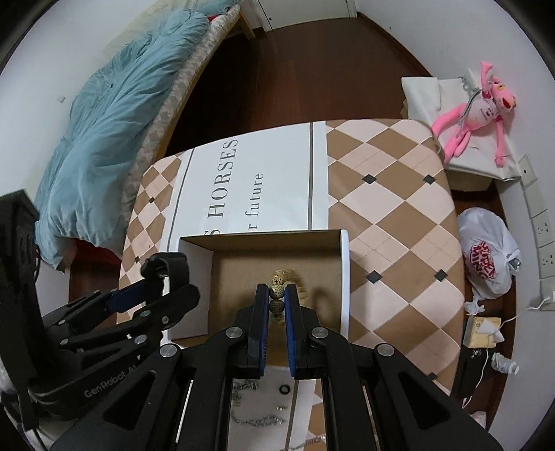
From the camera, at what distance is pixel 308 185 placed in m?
0.271

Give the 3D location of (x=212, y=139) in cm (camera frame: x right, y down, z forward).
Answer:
(-34.2, -51.8, 103.1)

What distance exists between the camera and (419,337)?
177 mm

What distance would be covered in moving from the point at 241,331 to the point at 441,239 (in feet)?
0.793

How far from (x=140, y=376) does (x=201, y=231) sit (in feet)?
0.903

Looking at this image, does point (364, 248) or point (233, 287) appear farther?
point (233, 287)

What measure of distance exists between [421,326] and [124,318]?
484 millimetres

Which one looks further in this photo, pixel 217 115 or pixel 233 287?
pixel 217 115

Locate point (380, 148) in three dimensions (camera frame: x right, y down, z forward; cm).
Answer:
(14.4, -12.0, 25.1)

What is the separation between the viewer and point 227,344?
0.067 meters

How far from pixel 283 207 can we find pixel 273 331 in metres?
0.152

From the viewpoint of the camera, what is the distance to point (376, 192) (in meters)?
0.238

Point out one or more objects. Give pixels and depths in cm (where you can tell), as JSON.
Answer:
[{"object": "tiny stud", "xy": [282, 406], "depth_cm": 20.1}, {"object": "table", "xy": [399, 214], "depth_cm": 22.2}, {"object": "wooden bead bracelet", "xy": [278, 278]}, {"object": "shallow cardboard box", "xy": [345, 263], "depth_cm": 16.1}, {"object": "pink plush toy", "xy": [478, 110]}, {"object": "white plastic bag", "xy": [486, 253]}]

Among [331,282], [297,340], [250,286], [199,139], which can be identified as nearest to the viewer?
[297,340]

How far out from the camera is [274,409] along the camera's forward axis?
202mm

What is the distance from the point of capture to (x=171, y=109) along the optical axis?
544 mm

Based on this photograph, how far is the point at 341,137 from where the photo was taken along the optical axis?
27.4cm

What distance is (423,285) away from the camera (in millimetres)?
191
